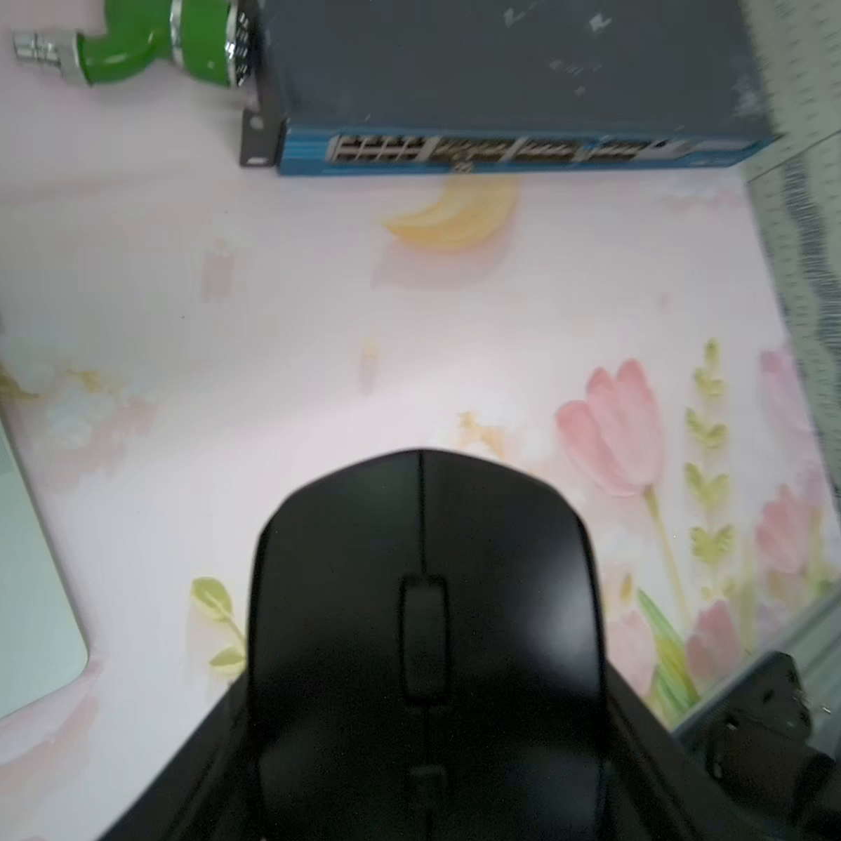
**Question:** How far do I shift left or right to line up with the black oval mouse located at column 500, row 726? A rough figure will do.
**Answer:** Right by 1 centimetre

